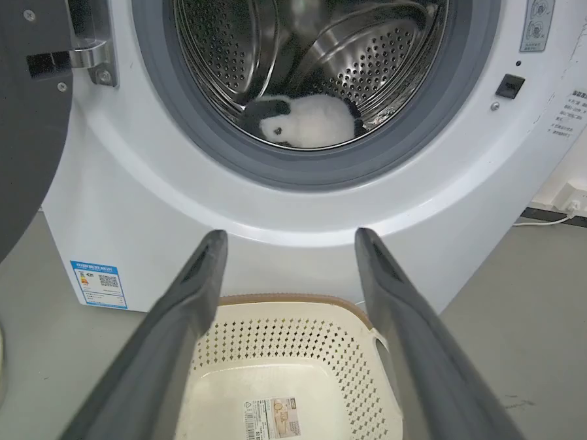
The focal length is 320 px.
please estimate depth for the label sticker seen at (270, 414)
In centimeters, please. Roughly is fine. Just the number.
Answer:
48
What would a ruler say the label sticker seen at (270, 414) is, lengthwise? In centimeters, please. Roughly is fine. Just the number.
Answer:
8
